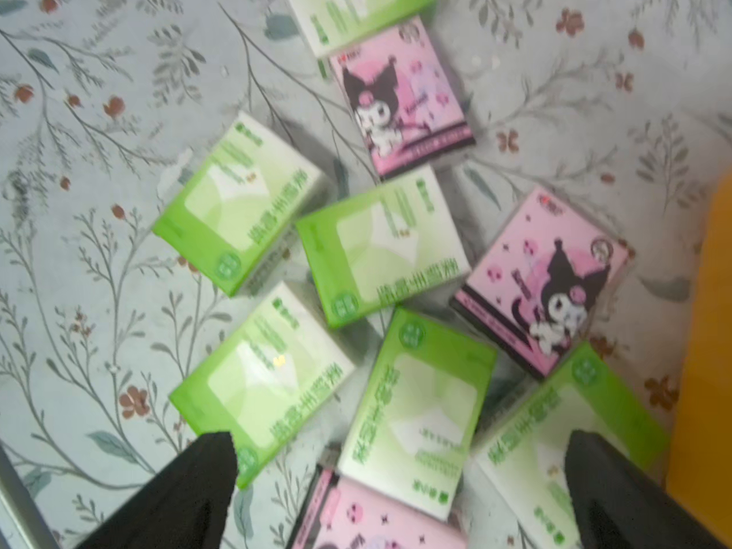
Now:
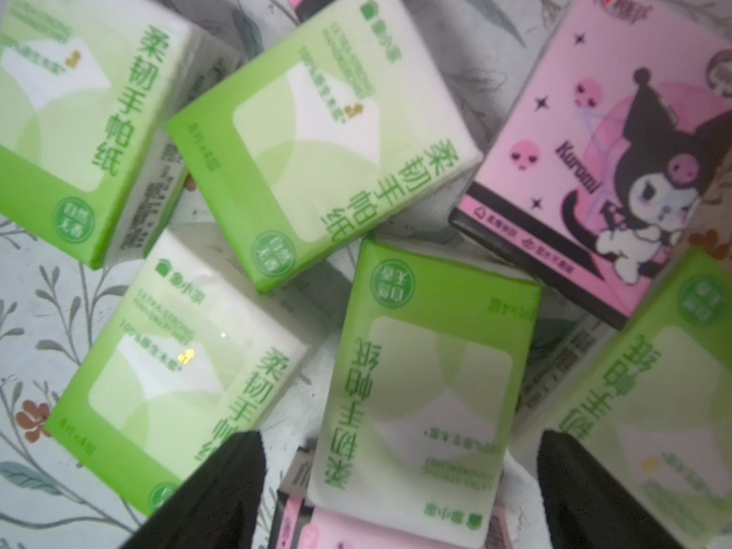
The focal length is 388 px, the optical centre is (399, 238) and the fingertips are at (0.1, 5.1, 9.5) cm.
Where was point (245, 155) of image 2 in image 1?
[339, 246]
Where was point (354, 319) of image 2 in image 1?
[386, 352]
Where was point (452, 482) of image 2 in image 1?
[432, 468]
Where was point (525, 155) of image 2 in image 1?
[494, 273]
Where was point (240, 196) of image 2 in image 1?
[331, 269]
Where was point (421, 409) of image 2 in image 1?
[420, 415]
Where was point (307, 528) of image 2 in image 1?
[333, 491]
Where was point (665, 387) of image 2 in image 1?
[563, 421]
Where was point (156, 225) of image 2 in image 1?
[263, 277]
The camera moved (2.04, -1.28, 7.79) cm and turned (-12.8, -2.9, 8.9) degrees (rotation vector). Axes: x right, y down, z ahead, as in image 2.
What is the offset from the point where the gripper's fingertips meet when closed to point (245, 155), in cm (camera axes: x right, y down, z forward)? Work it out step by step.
Same point in image 1: (339, 246)
Lens distortion: small
Corrected for the turn = (339, 246) rotated by (12.8, 2.9, -8.9) degrees = (353, 167)
Shift in x = 353 - 245 = 108 px
Pixels from centre = 353 - 399 = -46 px
Depth = (focal length * move right - pixels from centre * move ahead) / shift = (388 * 2.04 - (-46) * 7.79) / 108 = (791.52 - (-358.34)) / 108 = 1149.86 / 108 = 10.6 cm
Right of the camera ≈ -4.2 cm
Down from the camera ≈ -2.1 cm
From the fingertips = (right, down, depth) - fingertips = (-4.2, -2.1, 10.6) - (0.1, 5.1, 9.5) = (-4.3, -7.2, 1.1) cm
Would closing now pinch that exact spot? no
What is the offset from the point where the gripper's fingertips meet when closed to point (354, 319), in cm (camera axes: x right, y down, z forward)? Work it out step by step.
Same point in image 1: (386, 352)
Lens distortion: small
Corrected for the turn = (386, 352) rotated by (12.8, 2.9, -8.9) degrees = (416, 262)
Shift in x = 416 - 354 = 62 px
Pixels from centre = 416 - 399 = 17 px
Depth = (focal length * move right - pixels from centre * move ahead) / shift = (388 * 2.04 - 17 * 7.79) / 62 = (791.52 - 132.43) / 62 = 659.09 / 62 = 10.6 cm
Right of the camera = (x - centre x) * depth / focal length = (354 - 399) * 10.6 / 388 = -1.2 cm
Down from the camera = (y - centre y) * depth / focal length = (319 - 238) * 10.6 / 388 = 2.2 cm
From the fingertips = (right, down, depth) - fingertips = (-1.2, 2.2, 10.6) - (0.1, 5.1, 9.5) = (-1.3, -2.9, 1.1) cm
Would closing now pinch that exact spot? no
